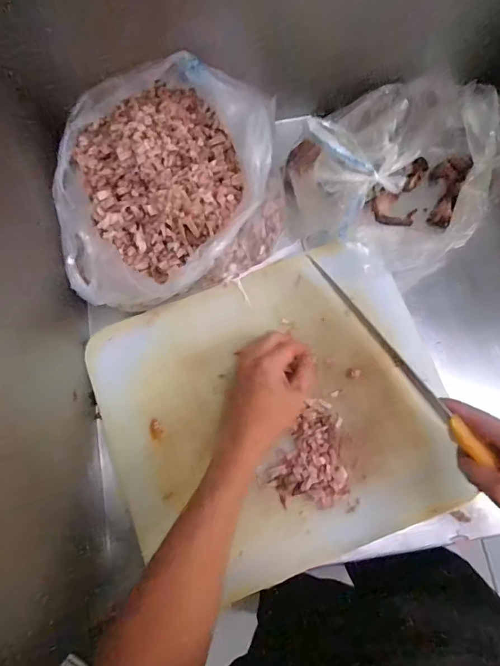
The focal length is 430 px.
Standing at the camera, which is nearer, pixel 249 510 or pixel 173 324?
pixel 249 510

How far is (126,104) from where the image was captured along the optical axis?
1.747 feet

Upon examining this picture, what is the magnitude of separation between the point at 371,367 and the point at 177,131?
36.4cm

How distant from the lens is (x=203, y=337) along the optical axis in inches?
21.01

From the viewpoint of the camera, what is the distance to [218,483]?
1.337 ft

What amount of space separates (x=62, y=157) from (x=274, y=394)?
36.8cm

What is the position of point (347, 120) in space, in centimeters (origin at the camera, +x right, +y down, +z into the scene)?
(11.9, -26.1, 52.3)

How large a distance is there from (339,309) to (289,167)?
20.0 cm

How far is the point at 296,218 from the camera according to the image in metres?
0.574

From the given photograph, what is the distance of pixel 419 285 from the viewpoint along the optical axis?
0.531 meters

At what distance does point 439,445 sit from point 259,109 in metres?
0.426

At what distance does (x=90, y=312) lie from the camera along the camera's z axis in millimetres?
555

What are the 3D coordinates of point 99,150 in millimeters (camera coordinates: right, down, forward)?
(-187, -227, 530)

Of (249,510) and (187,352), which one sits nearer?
(249,510)

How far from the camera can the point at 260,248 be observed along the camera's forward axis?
1.826ft

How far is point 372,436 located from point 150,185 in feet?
1.265

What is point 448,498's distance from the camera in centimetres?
47.8

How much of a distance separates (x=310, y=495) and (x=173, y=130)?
0.450 meters

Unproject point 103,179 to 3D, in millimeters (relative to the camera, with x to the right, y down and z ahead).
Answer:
(-173, -182, 503)

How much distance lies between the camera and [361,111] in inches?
20.90

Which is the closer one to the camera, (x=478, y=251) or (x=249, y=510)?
(x=249, y=510)
